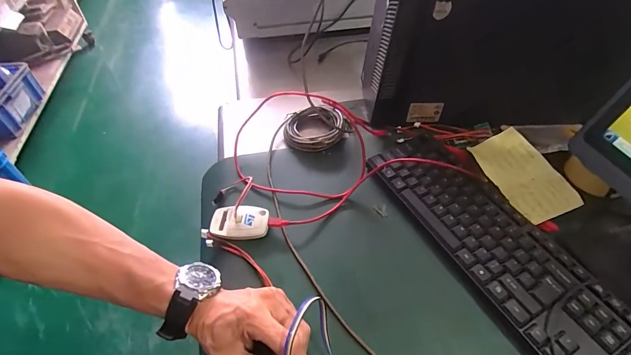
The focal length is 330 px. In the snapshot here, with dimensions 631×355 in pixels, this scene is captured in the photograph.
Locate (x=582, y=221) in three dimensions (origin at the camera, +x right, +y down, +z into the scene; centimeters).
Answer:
(36.1, 6.0, 45.0)

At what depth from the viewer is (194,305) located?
342mm

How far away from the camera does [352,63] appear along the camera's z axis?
80.9 cm

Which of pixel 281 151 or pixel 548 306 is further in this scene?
pixel 281 151

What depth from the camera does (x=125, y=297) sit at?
1.102 ft

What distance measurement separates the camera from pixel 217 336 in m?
0.32

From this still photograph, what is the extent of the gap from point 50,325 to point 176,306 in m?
1.12

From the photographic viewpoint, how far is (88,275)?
32.6 cm

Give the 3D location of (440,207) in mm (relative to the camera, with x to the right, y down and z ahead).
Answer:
(169, 41, 452)

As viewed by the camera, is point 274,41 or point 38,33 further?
point 38,33

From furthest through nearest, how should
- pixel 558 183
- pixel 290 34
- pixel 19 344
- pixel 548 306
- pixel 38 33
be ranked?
pixel 38 33 → pixel 19 344 → pixel 290 34 → pixel 558 183 → pixel 548 306

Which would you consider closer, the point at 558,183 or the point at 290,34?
the point at 558,183

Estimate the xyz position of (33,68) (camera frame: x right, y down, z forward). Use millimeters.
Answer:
(-1522, -589, 1796)

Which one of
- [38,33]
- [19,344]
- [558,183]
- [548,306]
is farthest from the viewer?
[38,33]

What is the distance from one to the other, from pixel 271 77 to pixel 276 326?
0.62 metres

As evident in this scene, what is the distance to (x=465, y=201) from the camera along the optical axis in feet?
1.50

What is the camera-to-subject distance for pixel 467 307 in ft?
1.25

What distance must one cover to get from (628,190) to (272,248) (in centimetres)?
44.5

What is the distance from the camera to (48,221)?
1.044ft

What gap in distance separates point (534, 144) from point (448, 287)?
0.30m

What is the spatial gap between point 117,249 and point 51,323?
110.1 cm

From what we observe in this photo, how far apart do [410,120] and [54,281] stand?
1.747 feet

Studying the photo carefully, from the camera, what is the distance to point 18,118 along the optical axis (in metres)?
1.55
